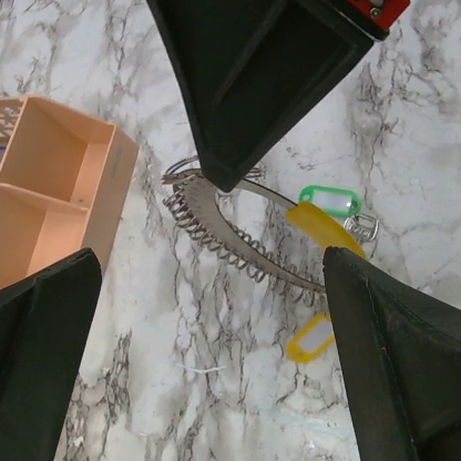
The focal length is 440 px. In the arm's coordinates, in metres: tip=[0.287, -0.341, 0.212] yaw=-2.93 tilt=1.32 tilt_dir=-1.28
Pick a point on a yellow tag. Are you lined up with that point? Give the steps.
Yellow tag: pixel (315, 336)
Going straight down, the gripper lands at: (305, 332)
Gap right in the image ≈ 0.006 m
Gap up in the image ≈ -0.003 m
Image right, in the arm's axes = (cos(yaw), sin(yaw)) = (cos(-2.93), sin(-2.93)) = (-0.978, -0.210)
Image up, in the arm's axes = (-sin(yaw), cos(yaw)) = (0.210, -0.978)
Move = gap right · image right + gap up · image up = 0.006 · (-0.978, -0.210) + (-0.003) · (0.210, -0.978) = (-0.006, 0.002) m
Target = tip + move = (0.287, -0.341) + (-0.006, 0.002) = (0.281, -0.339) m
Distance to move = √((-0.006)² + 0.002²) = 0.006 m
Lined up (within 0.02 m)? 0.006 < 0.02, so yes
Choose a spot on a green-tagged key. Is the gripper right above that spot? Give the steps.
Green-tagged key: pixel (337, 202)
Going straight down, the gripper lands at: (305, 332)
Gap right in the image ≈ 0.034 m
Gap up in the image ≈ 0.096 m
Image right, in the arm's axes = (cos(yaw), sin(yaw)) = (cos(-2.93), sin(-2.93)) = (-0.978, -0.210)
Image up, in the arm's axes = (-sin(yaw), cos(yaw)) = (0.210, -0.978)
Move = gap right · image right + gap up · image up = 0.034 · (-0.978, -0.210) + 0.096 · (0.210, -0.978) = (-0.013, -0.101) m
Target = tip + move = (0.287, -0.341) + (-0.013, -0.101) = (0.274, -0.442) m
Distance to move = √((-0.013)² + (-0.101)²) = 0.102 m
Lined up (within 0.02 m)? 0.102 ≥ 0.02, so no
